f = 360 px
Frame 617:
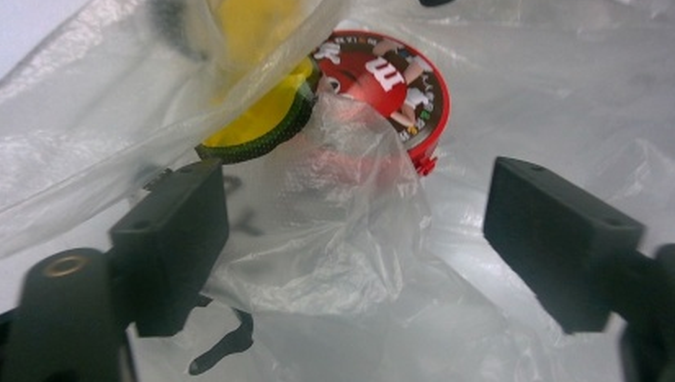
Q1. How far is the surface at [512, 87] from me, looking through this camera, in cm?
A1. 23.9 centimeters.

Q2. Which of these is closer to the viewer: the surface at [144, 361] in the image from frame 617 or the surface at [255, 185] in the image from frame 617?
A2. The surface at [255, 185] in the image from frame 617.

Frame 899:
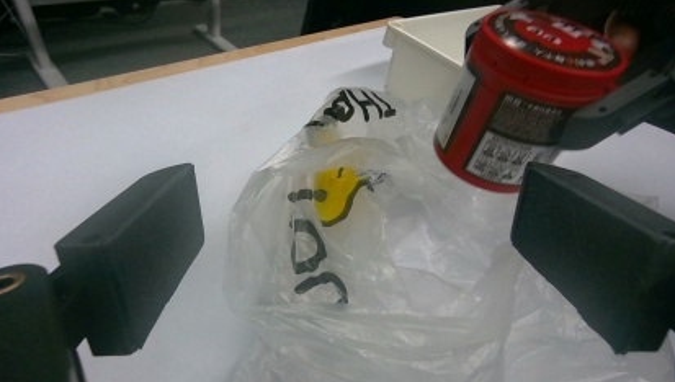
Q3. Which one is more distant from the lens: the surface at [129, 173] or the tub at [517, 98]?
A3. The surface at [129, 173].

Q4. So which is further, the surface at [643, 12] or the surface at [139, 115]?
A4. The surface at [139, 115].

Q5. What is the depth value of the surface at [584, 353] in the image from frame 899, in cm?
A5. 24.0 centimeters.

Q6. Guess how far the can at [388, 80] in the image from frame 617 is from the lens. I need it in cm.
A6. 12.6 centimeters.

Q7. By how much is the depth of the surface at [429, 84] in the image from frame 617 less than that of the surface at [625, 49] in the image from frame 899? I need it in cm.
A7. 5.8 centimeters.

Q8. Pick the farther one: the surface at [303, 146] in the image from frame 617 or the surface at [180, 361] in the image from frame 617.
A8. The surface at [180, 361] in the image from frame 617.

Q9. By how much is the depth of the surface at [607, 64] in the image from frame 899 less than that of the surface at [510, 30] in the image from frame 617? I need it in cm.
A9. 12.1 centimeters.

